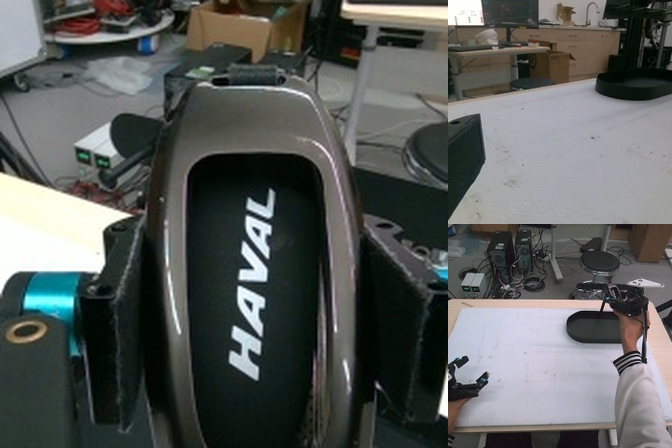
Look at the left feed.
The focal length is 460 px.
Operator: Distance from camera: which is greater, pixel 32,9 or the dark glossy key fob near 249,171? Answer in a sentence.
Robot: Between pixel 32,9 and the dark glossy key fob near 249,171, the one lying at greater depth is pixel 32,9.
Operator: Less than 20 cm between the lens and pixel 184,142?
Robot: Yes.
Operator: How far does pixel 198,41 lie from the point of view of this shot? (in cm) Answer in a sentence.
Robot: Seen from the camera, pixel 198,41 lies at a depth of 253.1 cm.
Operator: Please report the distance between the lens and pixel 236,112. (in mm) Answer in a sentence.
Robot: The camera sees pixel 236,112 at a depth of 91 mm.
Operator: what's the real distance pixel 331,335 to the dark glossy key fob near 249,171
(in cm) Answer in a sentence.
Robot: Going straight from pixel 331,335 to the dark glossy key fob near 249,171 covers 3.3 cm.
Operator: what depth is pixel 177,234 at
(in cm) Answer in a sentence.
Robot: The camera is separated from pixel 177,234 by 7.8 cm.
